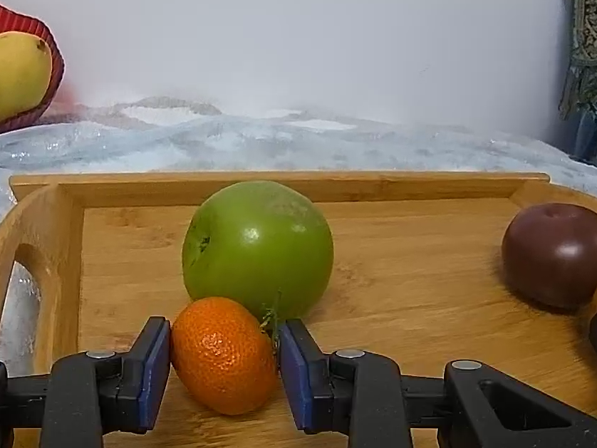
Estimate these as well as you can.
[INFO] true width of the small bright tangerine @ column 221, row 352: 0.029m.
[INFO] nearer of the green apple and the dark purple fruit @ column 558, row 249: The green apple.
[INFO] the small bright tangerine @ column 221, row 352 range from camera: 0.149m.
